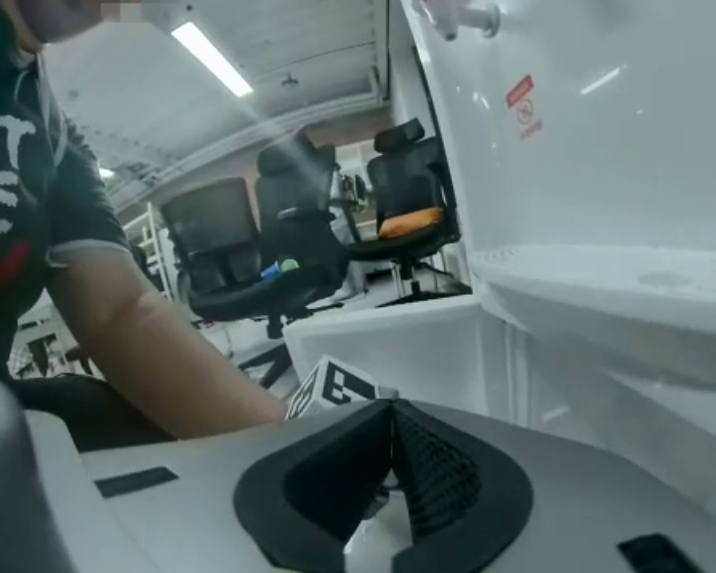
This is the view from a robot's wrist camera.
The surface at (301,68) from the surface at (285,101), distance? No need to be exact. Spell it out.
sixty-three centimetres
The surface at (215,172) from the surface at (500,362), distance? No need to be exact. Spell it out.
four hundred forty centimetres
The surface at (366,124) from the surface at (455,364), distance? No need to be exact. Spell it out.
three hundred seventy-one centimetres
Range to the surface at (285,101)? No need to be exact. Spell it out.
two hundred eighty-seven centimetres
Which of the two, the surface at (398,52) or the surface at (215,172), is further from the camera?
the surface at (215,172)
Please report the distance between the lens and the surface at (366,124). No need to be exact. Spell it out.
three hundred nine centimetres
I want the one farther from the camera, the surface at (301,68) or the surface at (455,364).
the surface at (301,68)
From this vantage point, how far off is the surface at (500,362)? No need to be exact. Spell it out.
twenty-seven centimetres
